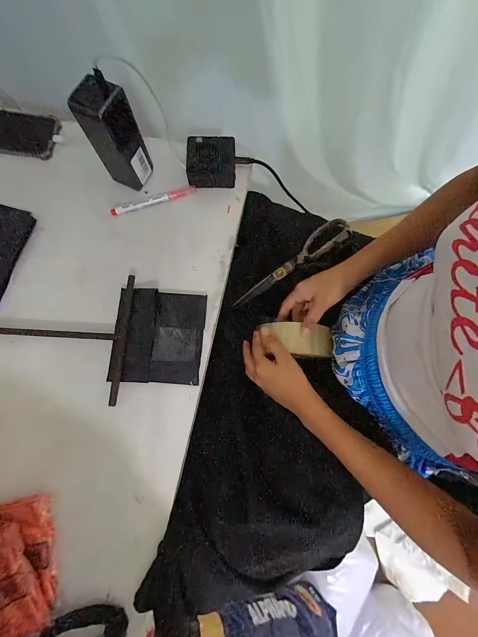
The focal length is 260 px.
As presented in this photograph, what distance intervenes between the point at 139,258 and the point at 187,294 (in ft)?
0.33

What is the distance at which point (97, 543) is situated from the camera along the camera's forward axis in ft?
1.03

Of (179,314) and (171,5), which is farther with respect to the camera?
(171,5)

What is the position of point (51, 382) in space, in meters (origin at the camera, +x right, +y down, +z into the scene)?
(-0.266, 0.091, 0.365)

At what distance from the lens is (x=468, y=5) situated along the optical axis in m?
0.34

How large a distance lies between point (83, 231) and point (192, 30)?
16.76 inches

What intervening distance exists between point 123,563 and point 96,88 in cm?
55.7

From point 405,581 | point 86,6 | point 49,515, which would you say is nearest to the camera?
point 49,515

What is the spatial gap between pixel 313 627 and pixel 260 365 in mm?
933

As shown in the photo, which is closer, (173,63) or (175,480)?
(175,480)

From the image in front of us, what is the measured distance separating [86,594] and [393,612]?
1159 mm

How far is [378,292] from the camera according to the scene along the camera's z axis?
1.270 ft

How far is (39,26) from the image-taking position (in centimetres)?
55.5

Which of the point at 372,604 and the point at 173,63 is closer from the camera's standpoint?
the point at 173,63

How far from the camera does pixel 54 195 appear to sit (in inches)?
16.44

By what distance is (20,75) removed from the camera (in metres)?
0.66

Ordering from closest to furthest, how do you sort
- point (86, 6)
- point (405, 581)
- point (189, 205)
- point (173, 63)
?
point (189, 205), point (86, 6), point (173, 63), point (405, 581)

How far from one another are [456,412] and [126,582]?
399 millimetres

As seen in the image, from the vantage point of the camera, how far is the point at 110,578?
30.6 centimetres

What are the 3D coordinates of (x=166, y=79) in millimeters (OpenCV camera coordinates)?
(-179, -593, 640)

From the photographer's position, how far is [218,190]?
42.7 centimetres

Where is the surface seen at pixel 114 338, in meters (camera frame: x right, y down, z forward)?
(-0.174, 0.027, 0.361)

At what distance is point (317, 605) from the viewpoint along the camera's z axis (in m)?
0.84
